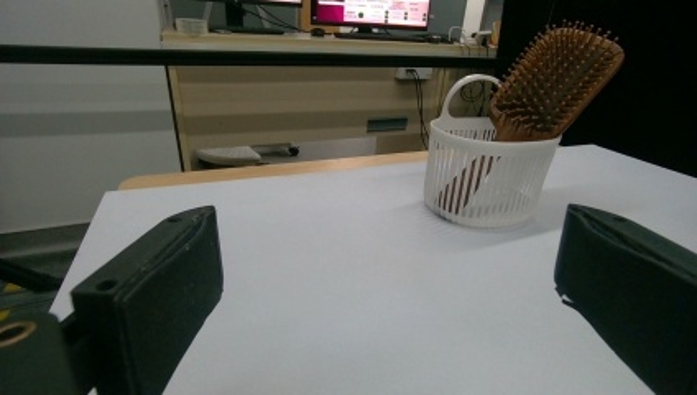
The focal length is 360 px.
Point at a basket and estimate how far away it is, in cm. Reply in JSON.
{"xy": [485, 173], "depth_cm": 33.8}
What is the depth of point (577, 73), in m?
0.34
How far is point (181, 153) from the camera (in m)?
1.36
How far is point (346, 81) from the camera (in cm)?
150.4
